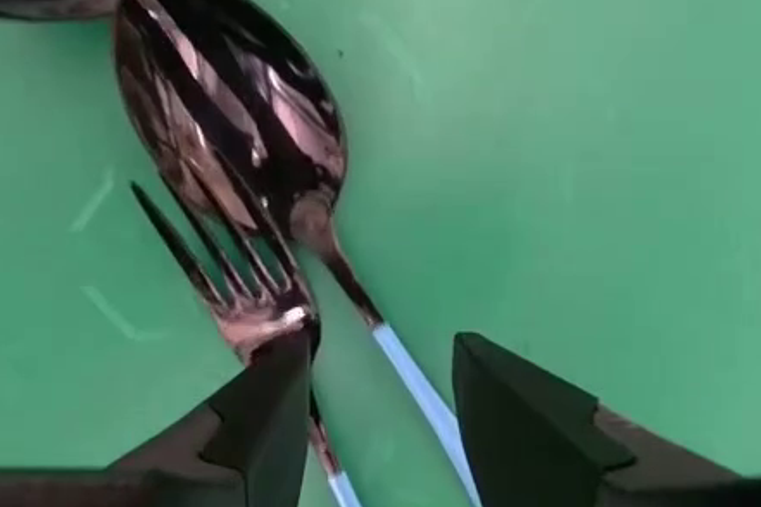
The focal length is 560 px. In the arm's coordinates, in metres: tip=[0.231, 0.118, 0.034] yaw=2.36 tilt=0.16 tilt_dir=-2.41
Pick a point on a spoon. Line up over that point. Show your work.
Spoon: at (228, 106)
Where the gripper would land: (370, 297)
Gap right in the picture ≈ -0.032 m
Gap up in the picture ≈ 0.047 m
Picture right, in the arm's axes = (cos(yaw), sin(yaw)) = (cos(2.36), sin(2.36)) = (-0.710, 0.704)
Picture up, in the arm's axes = (-sin(yaw), cos(yaw)) = (-0.704, -0.710)
Move = gap right × picture right + gap up × picture up = -0.032 × (-0.710, 0.704) + 0.047 × (-0.704, -0.710) = (-0.010, -0.056) m
Goal = tip + move = (0.231, 0.118) + (-0.010, -0.056) = (0.221, 0.062) m
Length of the move = √((-0.010)² + (-0.056)²) = 0.057 m
Already lined up (within 0.02 m)? 0.057 ≥ 0.02, so no
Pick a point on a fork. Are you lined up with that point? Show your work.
Fork: at (228, 278)
Where the gripper would land: (370, 297)
Gap right in the picture ≈ -0.035 m
Gap up in the picture ≈ 0.006 m
Picture right, in the arm's axes = (cos(yaw), sin(yaw)) = (cos(2.36), sin(2.36)) = (-0.710, 0.704)
Picture up, in the arm's axes = (-sin(yaw), cos(yaw)) = (-0.704, -0.710)
Move = gap right × picture right + gap up × picture up = -0.035 × (-0.710, 0.704) + 0.006 × (-0.704, -0.710) = (0.021, -0.029) m
Goal = tip + move = (0.231, 0.118) + (0.021, -0.029) = (0.252, 0.089) m
Length of the move = √(0.021² + (-0.029)²) = 0.036 m
Lined up (within 0.02 m)? 0.036 ≥ 0.02, so no
